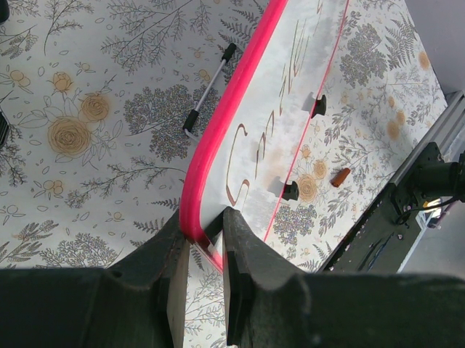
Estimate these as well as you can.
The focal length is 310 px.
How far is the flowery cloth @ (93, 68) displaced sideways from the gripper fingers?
It's 12.5 centimeters to the left.
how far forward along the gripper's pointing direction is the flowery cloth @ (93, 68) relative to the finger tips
About 21.6 centimeters.
